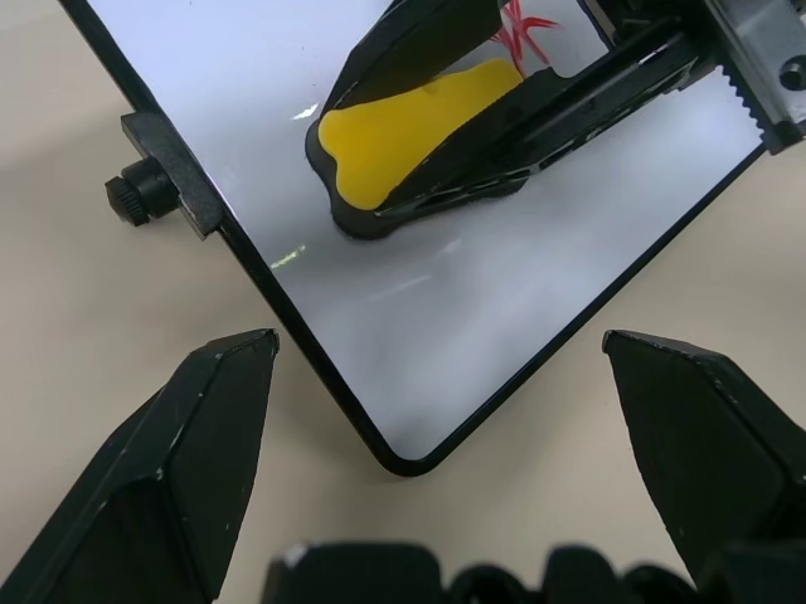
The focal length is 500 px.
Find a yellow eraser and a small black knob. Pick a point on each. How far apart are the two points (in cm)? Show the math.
Yellow eraser: pixel (379, 139), depth ≈ 12.5 cm
Small black knob: pixel (141, 194), depth ≈ 11.0 cm
Gap in the image plane ≈ 5.5 cm
Depth gap = 12.5 - 11.0 = 1.5 cm
Straight-line distance = √(gap in the image plane² + depth gap²) = √(5.5² + 1.5²) = 5.7 cm
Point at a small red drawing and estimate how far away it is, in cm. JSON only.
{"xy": [510, 38], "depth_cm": 15.7}
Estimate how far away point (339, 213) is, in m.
0.127
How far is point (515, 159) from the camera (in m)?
0.110
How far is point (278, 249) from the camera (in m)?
0.125
